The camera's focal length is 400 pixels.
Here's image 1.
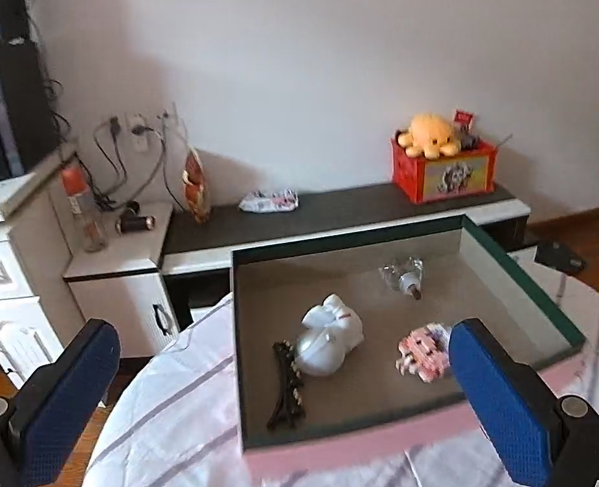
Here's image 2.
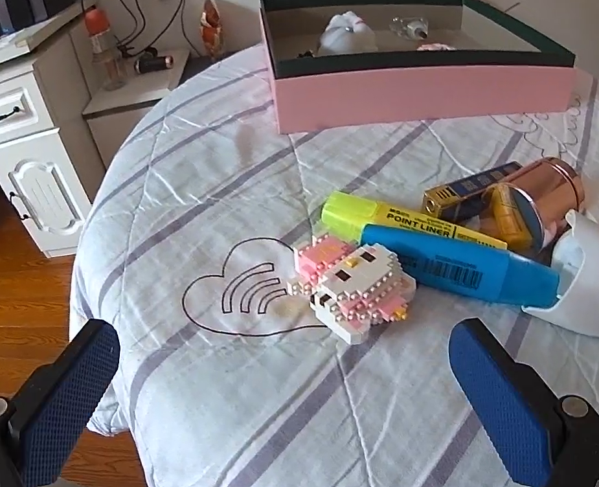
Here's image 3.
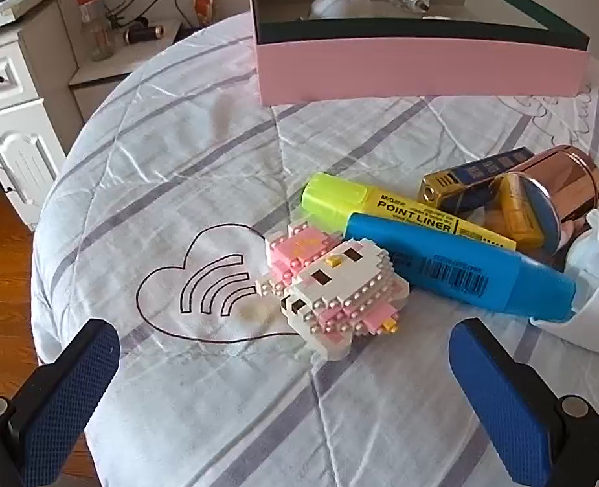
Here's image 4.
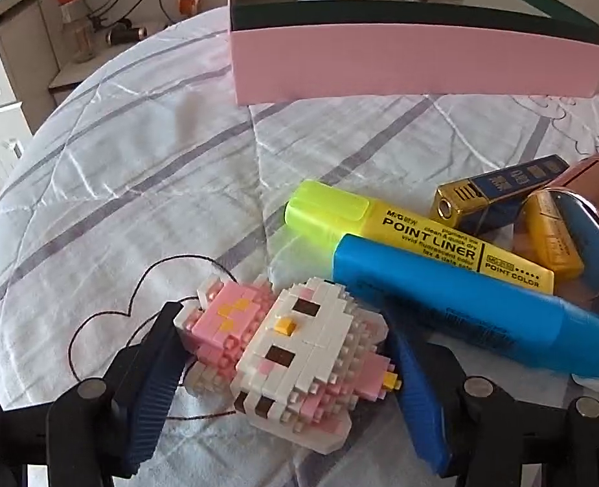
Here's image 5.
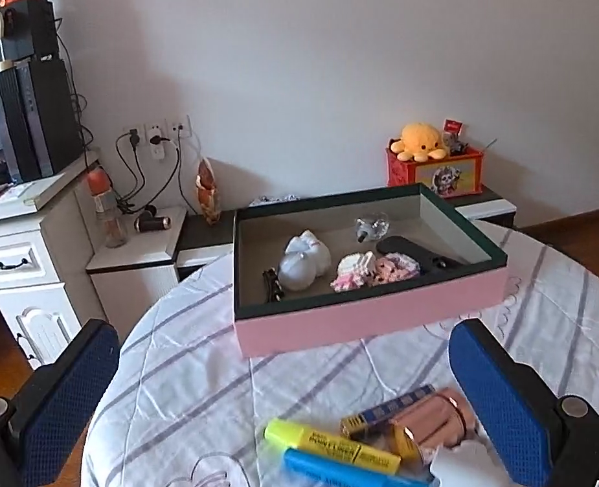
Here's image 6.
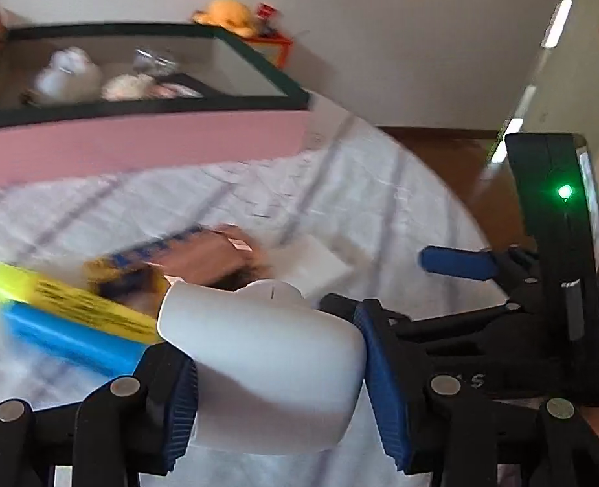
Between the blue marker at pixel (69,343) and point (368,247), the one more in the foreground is the blue marker at pixel (69,343).
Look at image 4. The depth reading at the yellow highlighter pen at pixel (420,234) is 13 centimeters.
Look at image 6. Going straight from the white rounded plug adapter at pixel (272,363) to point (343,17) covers 179 centimeters.
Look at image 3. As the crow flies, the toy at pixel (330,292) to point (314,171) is 10 centimeters.
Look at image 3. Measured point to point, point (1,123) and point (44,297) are 98 centimeters apart.
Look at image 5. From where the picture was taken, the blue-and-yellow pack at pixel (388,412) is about 27 centimeters away.
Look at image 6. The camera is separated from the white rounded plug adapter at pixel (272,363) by 9 centimeters.
